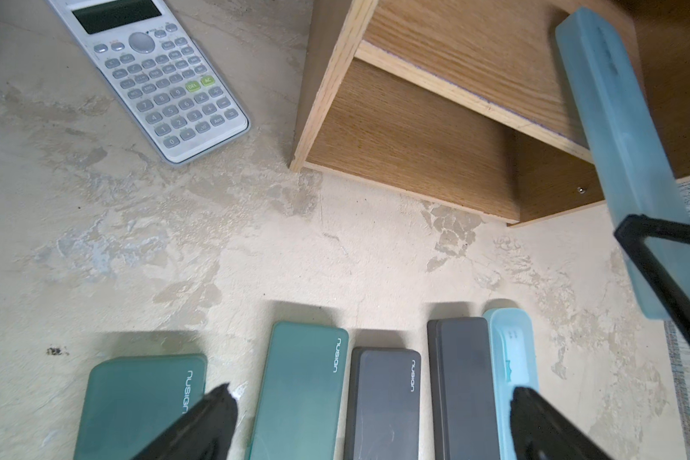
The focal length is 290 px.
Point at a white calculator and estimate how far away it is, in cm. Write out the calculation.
Pixel: (164, 80)
Endpoints: (110, 83), (183, 30)
Apparent span = √((183 − 110)² + (83 − 30)²) = 90 px
Actual span ≈ 7.9 cm
Distance = focal length × actual span / apparent span = 290 × 7.9 / 90 = 25.5 cm
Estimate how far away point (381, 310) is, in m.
0.308
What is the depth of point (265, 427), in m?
0.224
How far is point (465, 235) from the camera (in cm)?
37.5
